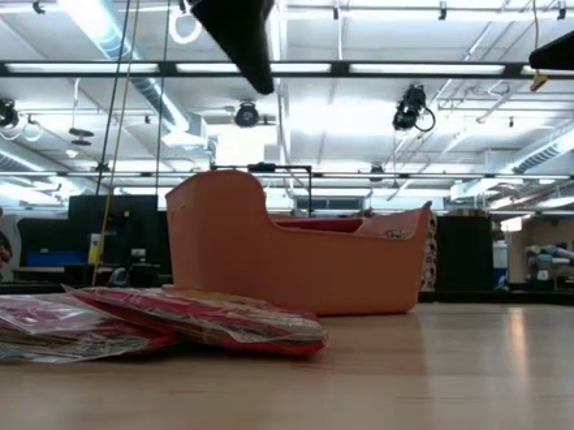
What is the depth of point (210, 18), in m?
0.298
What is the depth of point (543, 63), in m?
0.336
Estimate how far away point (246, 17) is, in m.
0.306
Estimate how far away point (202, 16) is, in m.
0.294
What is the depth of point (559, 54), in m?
0.326
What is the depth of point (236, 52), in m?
0.314
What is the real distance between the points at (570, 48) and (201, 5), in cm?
27.3
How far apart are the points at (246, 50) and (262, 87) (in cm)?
3.0
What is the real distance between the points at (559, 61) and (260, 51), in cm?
23.0
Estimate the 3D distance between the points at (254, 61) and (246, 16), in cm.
3.1
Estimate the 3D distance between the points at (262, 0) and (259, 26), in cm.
1.7
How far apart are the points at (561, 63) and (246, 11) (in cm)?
24.3
